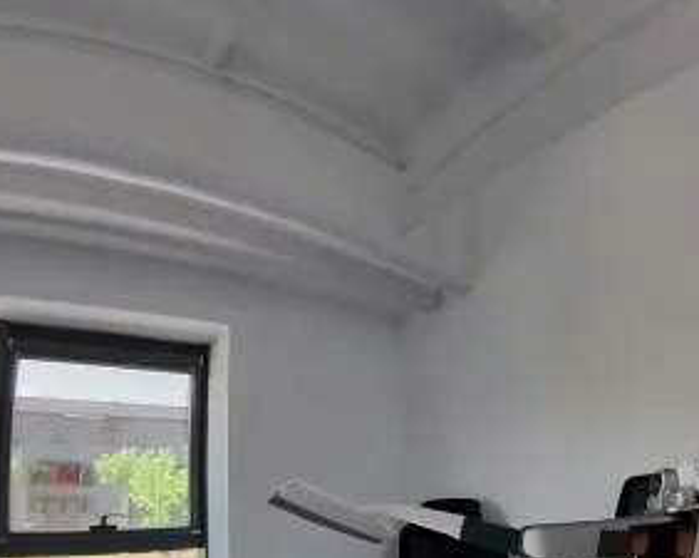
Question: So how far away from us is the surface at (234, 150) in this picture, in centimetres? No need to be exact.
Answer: 179 centimetres

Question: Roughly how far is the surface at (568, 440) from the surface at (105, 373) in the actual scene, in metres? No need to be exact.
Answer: 1.93 metres

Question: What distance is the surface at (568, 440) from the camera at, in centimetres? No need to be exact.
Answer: 126 centimetres

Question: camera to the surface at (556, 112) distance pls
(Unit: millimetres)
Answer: 1754 millimetres

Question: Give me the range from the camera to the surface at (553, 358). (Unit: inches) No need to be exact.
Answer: 56 inches

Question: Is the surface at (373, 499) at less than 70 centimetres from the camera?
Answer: no

